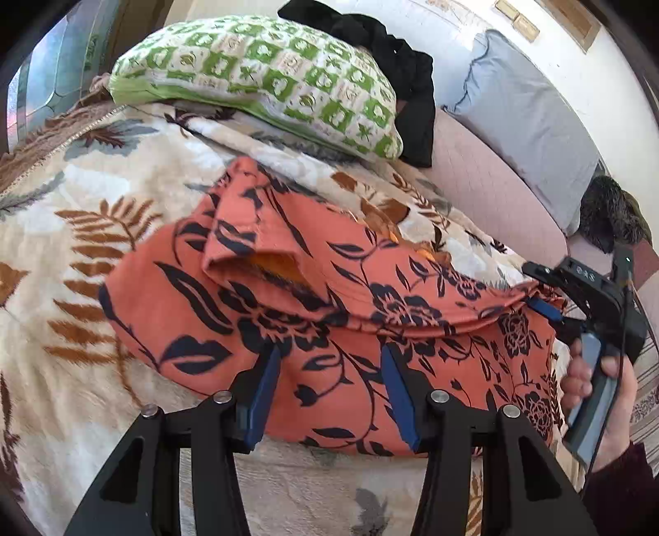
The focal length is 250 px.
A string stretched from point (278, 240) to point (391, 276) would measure 10.3 centimetres.
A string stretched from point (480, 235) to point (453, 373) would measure 45.1 centimetres.
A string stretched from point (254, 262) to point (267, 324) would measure 3.4 centimetres.
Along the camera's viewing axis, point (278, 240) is 12.7 centimetres out.
